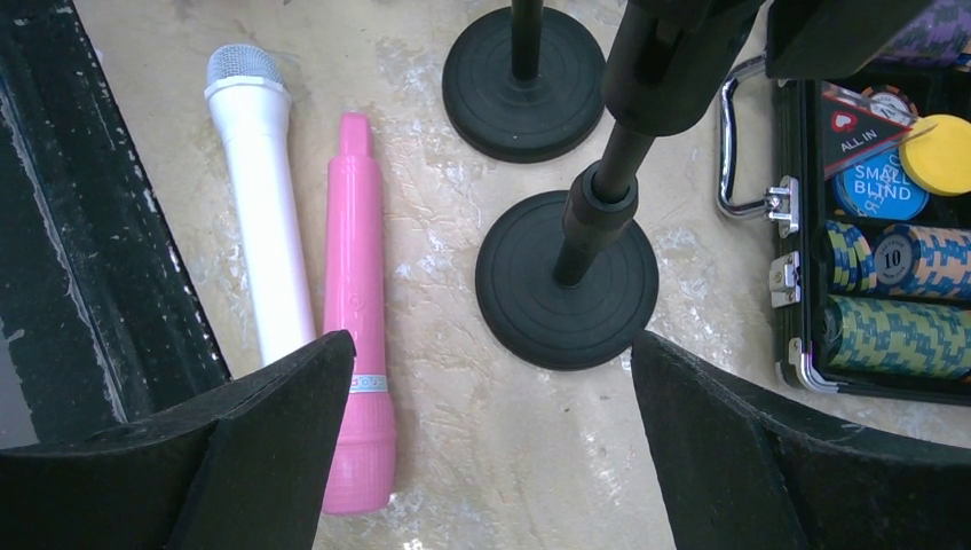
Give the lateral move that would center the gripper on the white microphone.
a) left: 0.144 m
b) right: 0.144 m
a
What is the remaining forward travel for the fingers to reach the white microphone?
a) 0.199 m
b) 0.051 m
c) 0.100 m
a
